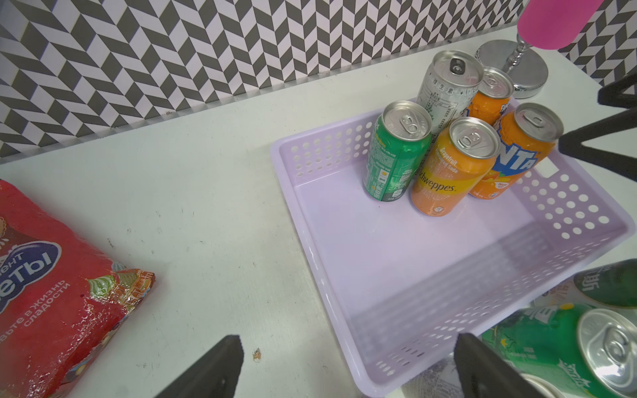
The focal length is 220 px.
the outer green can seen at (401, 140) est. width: 6.0 centimeters
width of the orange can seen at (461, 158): 6.0 centimeters
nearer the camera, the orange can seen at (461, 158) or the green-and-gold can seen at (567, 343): the green-and-gold can
